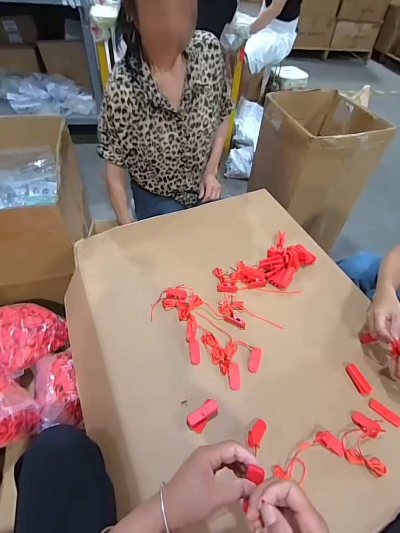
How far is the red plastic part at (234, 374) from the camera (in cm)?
60.2
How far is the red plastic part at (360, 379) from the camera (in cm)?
62.6
